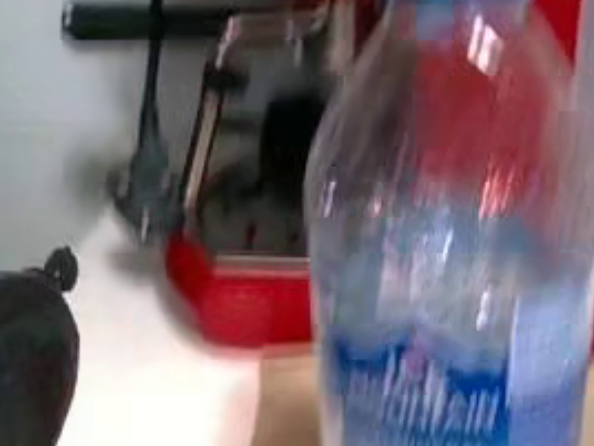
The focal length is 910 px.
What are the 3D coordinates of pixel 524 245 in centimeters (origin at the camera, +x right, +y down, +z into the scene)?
(4.4, 0.4, 17.6)

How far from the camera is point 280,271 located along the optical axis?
0.441 metres

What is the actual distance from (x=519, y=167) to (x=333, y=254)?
4.0 cm

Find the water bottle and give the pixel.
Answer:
(446,327)

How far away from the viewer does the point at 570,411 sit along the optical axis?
0.634ft

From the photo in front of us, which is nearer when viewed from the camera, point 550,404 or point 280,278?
point 550,404

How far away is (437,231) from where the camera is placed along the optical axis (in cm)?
17.4

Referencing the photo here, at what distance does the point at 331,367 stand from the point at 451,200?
0.046m

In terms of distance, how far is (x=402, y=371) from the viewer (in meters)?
0.181

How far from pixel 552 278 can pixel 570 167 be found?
0.022m

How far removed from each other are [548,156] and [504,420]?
0.175ft

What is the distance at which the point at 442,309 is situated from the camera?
0.176 metres

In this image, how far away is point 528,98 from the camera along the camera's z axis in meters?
0.170

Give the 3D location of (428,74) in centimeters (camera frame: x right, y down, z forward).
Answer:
(2.4, -2.8, 16.9)

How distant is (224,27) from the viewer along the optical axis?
44.2 cm

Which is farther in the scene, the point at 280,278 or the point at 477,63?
the point at 280,278

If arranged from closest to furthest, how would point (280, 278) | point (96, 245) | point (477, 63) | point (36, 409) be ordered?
1. point (36, 409)
2. point (477, 63)
3. point (280, 278)
4. point (96, 245)

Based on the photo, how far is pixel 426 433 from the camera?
184mm
